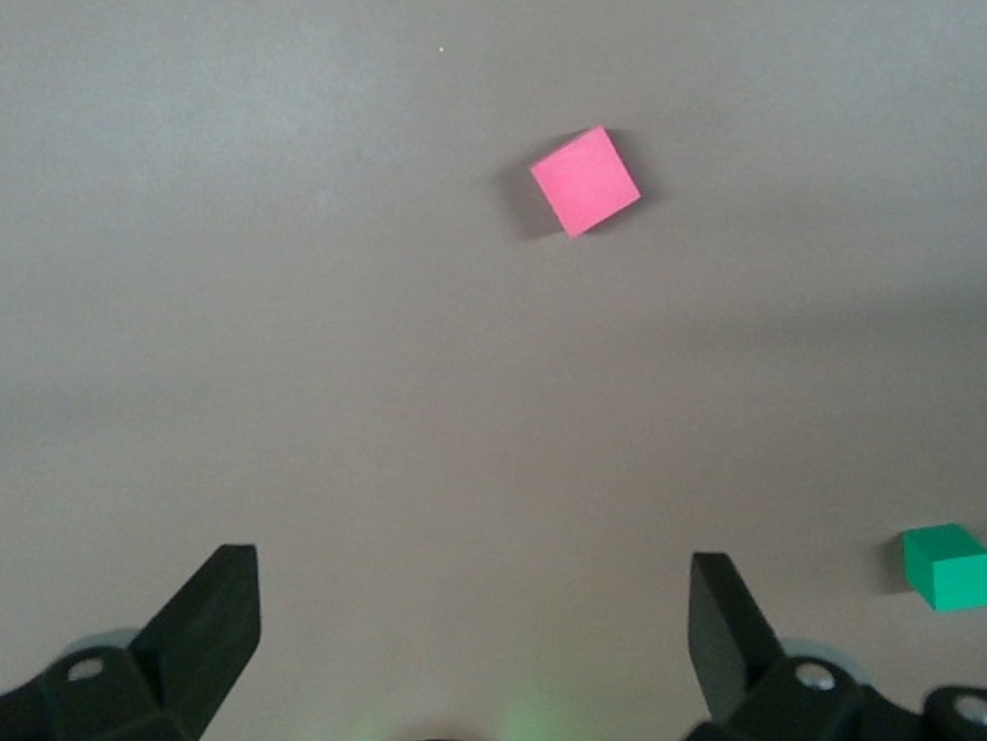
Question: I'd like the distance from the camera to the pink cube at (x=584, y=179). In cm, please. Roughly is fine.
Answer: About 53 cm.

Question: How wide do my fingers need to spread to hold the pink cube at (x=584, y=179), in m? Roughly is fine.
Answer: About 0.06 m.

